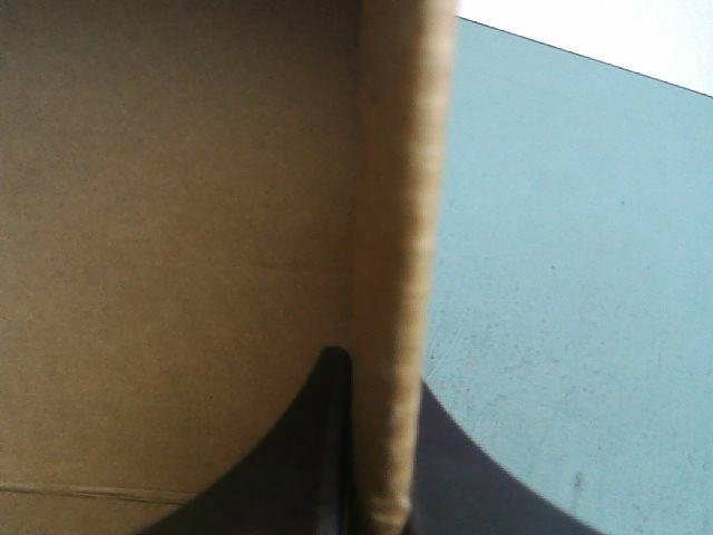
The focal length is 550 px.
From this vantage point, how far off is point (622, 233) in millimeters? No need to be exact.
434
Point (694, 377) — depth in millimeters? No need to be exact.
393
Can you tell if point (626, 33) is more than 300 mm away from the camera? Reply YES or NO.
YES
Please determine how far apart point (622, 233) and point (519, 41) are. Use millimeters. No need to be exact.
197
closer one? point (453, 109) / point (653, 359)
point (653, 359)
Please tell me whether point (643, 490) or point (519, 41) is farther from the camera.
point (519, 41)
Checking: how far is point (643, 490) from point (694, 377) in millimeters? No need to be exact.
91
